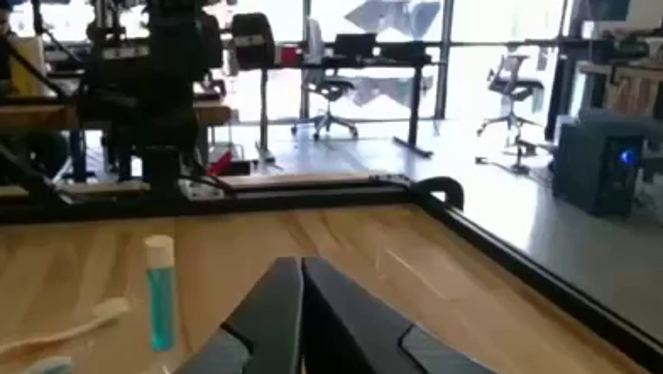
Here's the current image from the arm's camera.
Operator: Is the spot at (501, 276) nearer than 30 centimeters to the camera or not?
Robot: no
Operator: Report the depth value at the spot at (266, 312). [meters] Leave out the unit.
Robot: 0.078
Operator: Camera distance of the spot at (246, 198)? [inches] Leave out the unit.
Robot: 29.9
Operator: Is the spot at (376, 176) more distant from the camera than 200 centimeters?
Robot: no
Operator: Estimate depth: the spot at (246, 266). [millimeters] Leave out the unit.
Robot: 588
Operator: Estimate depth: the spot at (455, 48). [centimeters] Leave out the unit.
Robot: 500.1
